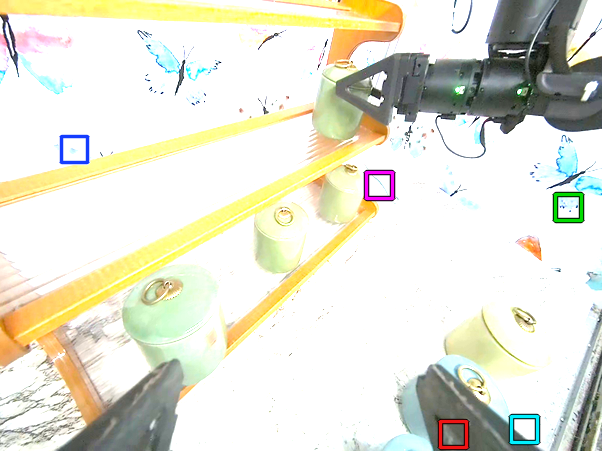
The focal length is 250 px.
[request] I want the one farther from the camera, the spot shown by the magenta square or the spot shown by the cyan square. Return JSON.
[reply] {"estimate": "spot shown by the magenta square"}
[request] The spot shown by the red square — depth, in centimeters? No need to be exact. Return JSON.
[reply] {"estimate_cm": 8}
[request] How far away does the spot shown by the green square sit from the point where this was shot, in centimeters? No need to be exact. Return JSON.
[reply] {"estimate_cm": 53}
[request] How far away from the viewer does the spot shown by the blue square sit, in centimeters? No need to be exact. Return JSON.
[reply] {"estimate_cm": 43}
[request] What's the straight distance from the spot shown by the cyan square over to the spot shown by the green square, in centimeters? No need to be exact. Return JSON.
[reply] {"estimate_cm": 45}
